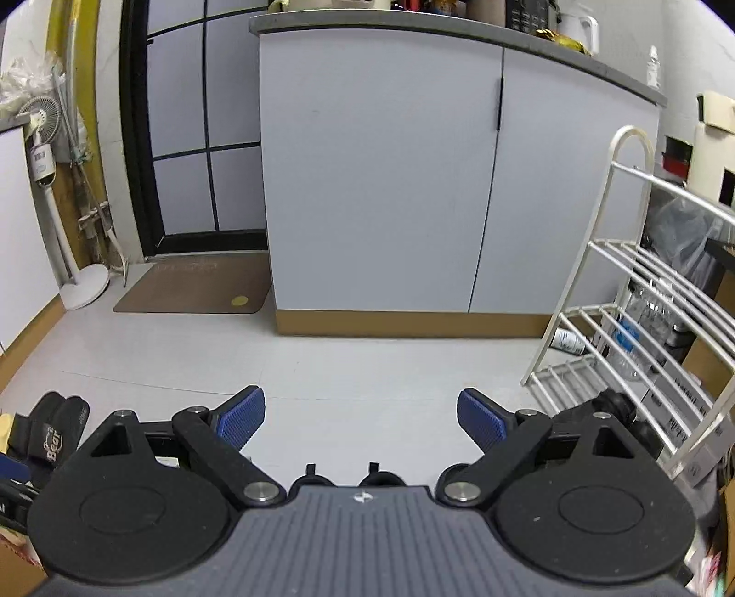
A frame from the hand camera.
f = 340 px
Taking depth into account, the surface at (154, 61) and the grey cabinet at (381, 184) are 108.6 cm apart.
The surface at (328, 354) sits 83.9 cm from the camera.
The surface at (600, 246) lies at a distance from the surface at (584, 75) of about 39.5 cm.
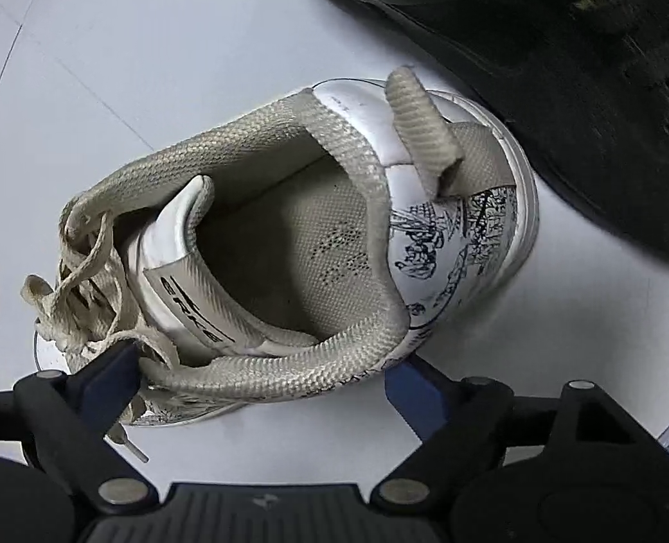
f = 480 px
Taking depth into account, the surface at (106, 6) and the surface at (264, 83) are 15.1 cm apart.
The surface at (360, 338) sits 11.7 cm from the camera.
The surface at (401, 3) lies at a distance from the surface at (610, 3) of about 6.9 cm.
